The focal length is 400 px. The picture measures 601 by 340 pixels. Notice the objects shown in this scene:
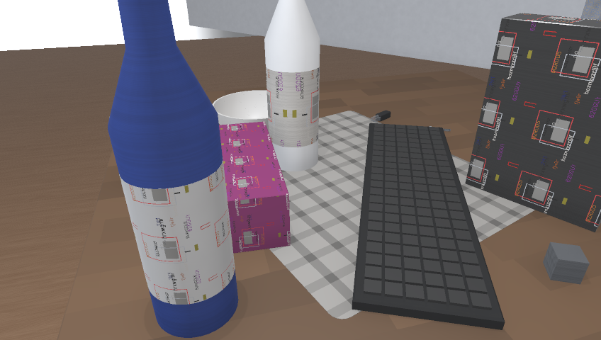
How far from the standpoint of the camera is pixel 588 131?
0.439 m

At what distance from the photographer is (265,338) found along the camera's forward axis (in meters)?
0.344

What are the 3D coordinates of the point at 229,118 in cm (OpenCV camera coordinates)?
(-11.2, -8.2, 63.9)

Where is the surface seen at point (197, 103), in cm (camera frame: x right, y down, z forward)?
(-7.0, -4.5, 27.1)

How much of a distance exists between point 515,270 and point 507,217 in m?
0.101

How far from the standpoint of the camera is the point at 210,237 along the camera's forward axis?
0.309 metres

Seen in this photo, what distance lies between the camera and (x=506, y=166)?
518mm

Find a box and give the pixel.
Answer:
[254, 188]

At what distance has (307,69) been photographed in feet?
1.760

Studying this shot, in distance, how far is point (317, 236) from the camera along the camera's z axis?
1.531 feet

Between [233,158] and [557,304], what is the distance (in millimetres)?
370

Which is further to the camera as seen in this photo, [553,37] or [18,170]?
[18,170]

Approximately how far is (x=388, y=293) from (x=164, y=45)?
0.277 m

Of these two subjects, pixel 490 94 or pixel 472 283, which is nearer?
pixel 472 283

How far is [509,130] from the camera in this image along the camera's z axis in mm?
500

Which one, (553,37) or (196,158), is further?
(553,37)

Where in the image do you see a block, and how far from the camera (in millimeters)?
[565,263], 390 millimeters

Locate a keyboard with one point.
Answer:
(419,234)

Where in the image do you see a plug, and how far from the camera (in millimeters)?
(381, 116), 772 millimeters

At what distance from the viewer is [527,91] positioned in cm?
46.9

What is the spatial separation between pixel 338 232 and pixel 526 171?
0.820ft
